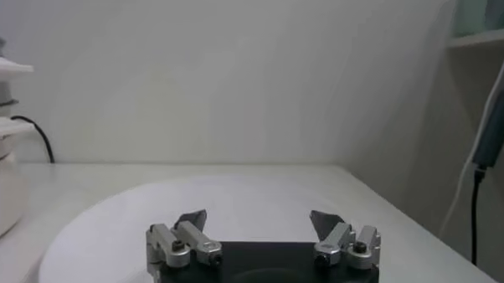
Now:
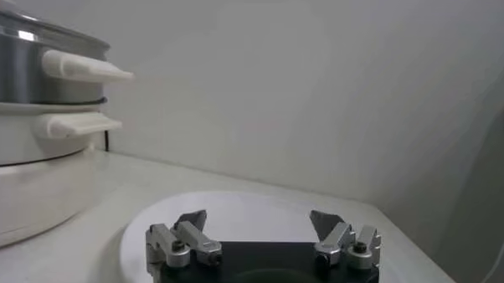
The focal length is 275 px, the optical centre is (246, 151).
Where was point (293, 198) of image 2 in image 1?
[256, 174]
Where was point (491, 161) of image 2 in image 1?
[443, 101]
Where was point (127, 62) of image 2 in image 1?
[52, 62]
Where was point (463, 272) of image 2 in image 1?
[433, 213]
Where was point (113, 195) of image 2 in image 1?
[54, 206]
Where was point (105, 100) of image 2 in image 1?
[14, 102]
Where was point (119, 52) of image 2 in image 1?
[40, 52]
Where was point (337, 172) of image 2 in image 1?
[298, 139]
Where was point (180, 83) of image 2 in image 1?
[115, 75]
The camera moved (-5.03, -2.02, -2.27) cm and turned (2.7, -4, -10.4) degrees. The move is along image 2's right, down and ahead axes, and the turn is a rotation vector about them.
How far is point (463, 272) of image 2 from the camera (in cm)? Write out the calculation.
In image 1: (433, 213)
Lens distortion: small
Corrected for the turn = (433, 213) rotated by (-2.7, 4, 10.4) degrees = (449, 267)
Disparity in x = 449 - 463 = -14 px
Pixels from centre = 449 - 246 = 203 px
Depth = (focal length * move right - pixels from centre * move ahead) / disparity = (275 * (-5.03) - 203 * (-2.27)) / (-14) = (-1383.25 - (-460.81)) / (-14) = -922.44 / (-14) = 65.9 cm
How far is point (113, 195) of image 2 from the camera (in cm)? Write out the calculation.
In image 1: (54, 206)
Lens distortion: small
Corrected for the turn = (54, 206) rotated by (-2.7, 4, 10.4) degrees = (72, 184)
Disparity in x = 72 - 113 = -41 px
Pixels from centre = 72 - 246 = -174 px
Depth = (focal length * move right - pixels from centre * move ahead) / disparity = (275 * (-5.03) - (-174) * (-2.27)) / (-41) = (-1383.25 - 394.98) / (-41) = -1778.23 / (-41) = 43.4 cm
